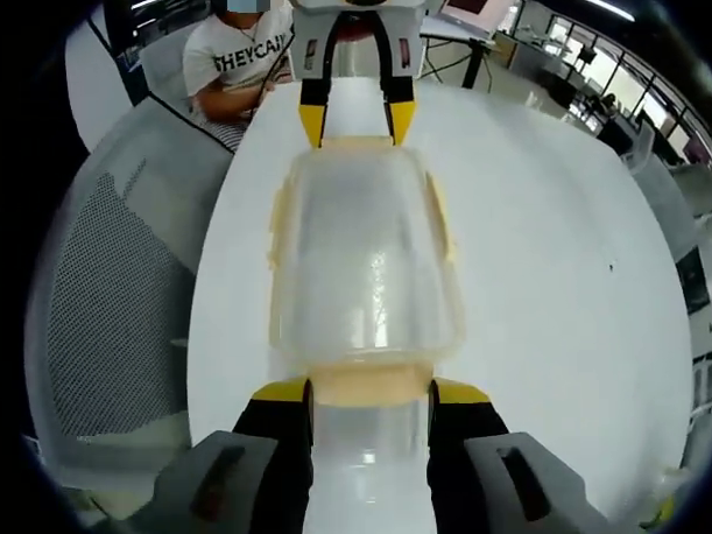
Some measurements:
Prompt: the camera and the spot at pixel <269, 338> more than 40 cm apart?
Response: no

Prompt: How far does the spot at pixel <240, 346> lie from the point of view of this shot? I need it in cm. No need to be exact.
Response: The depth is 21 cm.

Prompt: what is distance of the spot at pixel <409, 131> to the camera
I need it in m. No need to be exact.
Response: About 0.35 m.

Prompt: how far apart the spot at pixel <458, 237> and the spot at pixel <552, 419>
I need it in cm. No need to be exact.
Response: ~24 cm

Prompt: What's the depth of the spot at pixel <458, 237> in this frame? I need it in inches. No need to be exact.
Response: That's 10 in.

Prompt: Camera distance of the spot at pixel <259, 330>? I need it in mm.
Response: The camera is 213 mm from the spot at pixel <259, 330>.

